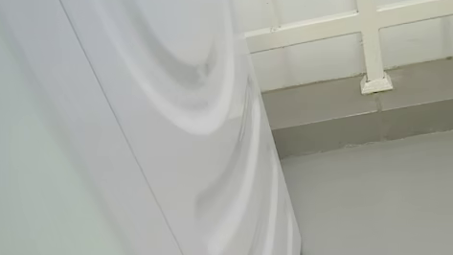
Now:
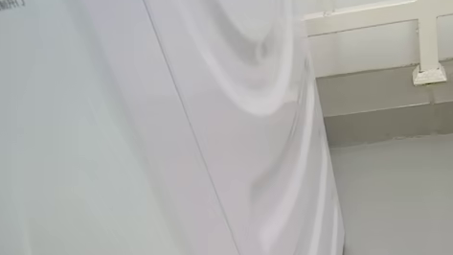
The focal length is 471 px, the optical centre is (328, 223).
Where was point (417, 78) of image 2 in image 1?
[364, 87]
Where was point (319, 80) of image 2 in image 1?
[266, 94]
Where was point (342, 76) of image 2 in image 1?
[293, 88]
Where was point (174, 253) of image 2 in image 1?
out of view
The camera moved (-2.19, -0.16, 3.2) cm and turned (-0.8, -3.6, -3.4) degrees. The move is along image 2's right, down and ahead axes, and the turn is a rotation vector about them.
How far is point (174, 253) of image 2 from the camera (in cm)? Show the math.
Match in image 1: out of view, so can't triangulate
Depth by eye ≈ 24.4 cm
